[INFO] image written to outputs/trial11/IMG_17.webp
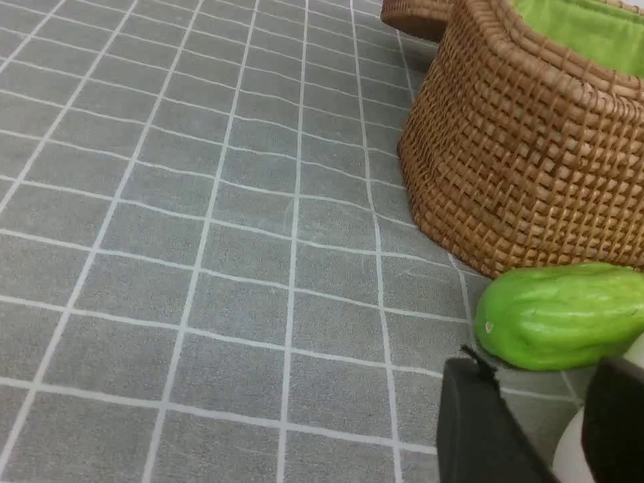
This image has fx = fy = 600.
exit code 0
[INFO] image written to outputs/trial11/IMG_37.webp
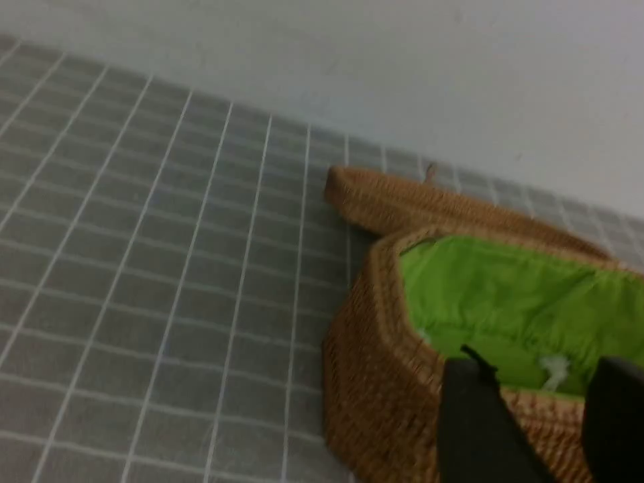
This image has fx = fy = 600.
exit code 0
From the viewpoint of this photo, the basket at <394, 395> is 35.4 centimeters away.
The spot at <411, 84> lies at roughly 71.0 centimeters from the camera.
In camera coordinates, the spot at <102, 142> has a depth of 58.0 centimeters.
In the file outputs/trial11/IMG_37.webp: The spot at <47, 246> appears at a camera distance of 46.4 centimeters.
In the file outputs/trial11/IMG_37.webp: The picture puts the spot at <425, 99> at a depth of 72.1 centimeters.
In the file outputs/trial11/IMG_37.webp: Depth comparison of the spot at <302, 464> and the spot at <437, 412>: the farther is the spot at <302, 464>.
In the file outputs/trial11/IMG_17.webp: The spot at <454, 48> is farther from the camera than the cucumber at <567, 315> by 8.4 centimeters.
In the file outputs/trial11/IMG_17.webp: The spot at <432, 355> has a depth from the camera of 30.0 centimeters.
